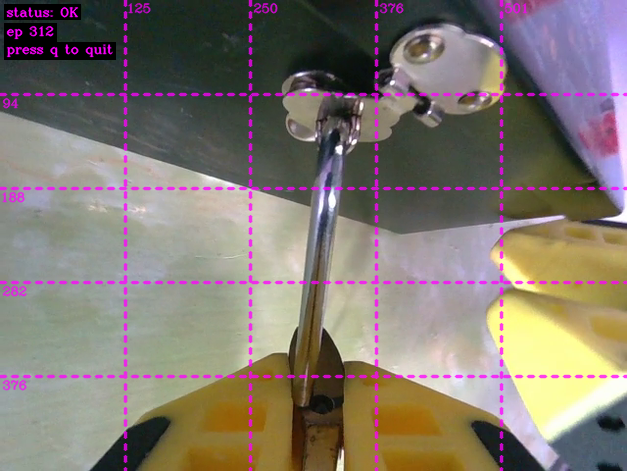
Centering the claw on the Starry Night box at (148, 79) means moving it 3.0 centimeters to the left and 6.3 centimeters up.
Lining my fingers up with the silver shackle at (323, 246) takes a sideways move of 0.1 centimeters to the right.
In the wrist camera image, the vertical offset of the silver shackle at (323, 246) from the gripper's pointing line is 3.8 centimeters up.
